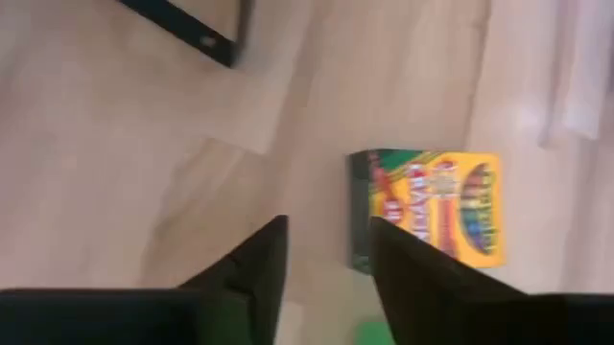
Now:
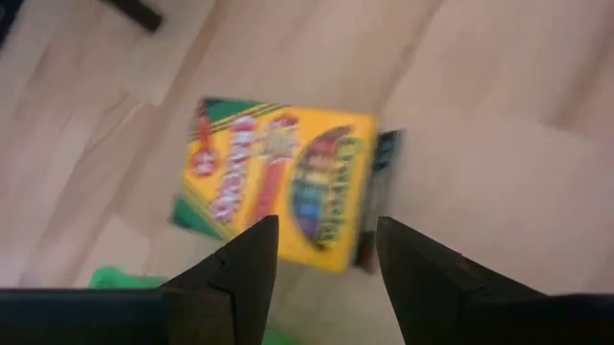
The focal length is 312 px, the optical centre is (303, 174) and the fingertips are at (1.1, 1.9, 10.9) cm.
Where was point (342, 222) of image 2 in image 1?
[493, 231]
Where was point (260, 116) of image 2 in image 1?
[427, 163]
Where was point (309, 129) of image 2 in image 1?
[462, 169]
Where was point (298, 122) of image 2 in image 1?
[454, 164]
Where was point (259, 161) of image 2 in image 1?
[435, 200]
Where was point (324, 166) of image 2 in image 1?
[475, 194]
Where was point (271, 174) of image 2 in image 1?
[446, 209]
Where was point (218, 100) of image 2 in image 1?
[388, 151]
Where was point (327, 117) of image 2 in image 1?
[471, 157]
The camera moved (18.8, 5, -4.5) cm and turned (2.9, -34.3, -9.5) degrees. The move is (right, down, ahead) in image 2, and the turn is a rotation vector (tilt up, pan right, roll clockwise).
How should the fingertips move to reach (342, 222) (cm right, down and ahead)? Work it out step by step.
In image 1: (493, 231)
Lens distortion: small
Corrected for the turn = (493, 231) rotated by (-2.9, 34.3, 9.5) degrees = (964, 408)
Parallax in x = 964 − 342 = 622 px
Pixels from centre = 964 − 303 = 661 px
Depth = (focal length × move right − pixels from centre × move ahead) ÷ parallax = (312 × 18.8 − 661 × (-4.5)) ÷ 622 = (5865.6 − (-2974.5)) ÷ 622 = 8840.1 ÷ 622 = 14.2 cm
Right of the camera = (x − centre x) × depth ÷ focal length = (342 − 303) × 14.2 ÷ 312 = 1.8 cm
Down from the camera = (y − centre y) × depth ÷ focal length = (222 − 174) × 14.2 ÷ 312 = 2.2 cm
Offset = (right, down, depth) − fingertips = (1.8, 2.2, 14.2) − (1.1, 1.9, 10.9) = (0.7, 0.3, 3.3) cm
Between the fingers? no
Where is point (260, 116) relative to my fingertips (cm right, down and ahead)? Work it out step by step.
In image 1: (427, 163)
Lens distortion: small
Corrected for the turn = (427, 163) rotated by (-2.9, 34.3, 9.5) degrees = (763, 235)
Parallax in x = 763 − 260 = 503 px
Pixels from centre = 763 − 303 = 460 px
Depth = (focal length × move right − pixels from centre × move ahead) ÷ parallax = (312 × 18.8 − 460 × (-4.5)) ÷ 503 = (5865.6 − (-2070)) ÷ 503 = 7935.6 ÷ 503 = 15.8 cm
Right of the camera = (x − centre x) × depth ÷ focal length = (260 − 303) × 15.8 ÷ 312 = -2.2 cm
Down from the camera = (y − centre y) × depth ÷ focal length = (116 − 174) × 15.8 ÷ 312 = -2.9 cm
Offset = (right, down, depth) − fingertips = (-2.2, -2.9, 15.8) − (1.1, 1.9, 10.9) = (-3.3, -4.8, 4.9) cm
Between the fingers? no
